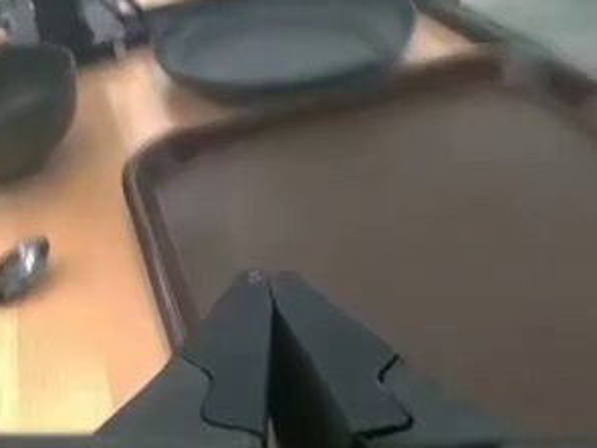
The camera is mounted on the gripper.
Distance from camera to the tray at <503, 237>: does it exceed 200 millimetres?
Yes.
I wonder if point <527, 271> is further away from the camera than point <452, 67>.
No.
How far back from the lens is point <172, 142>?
About 491 millimetres.
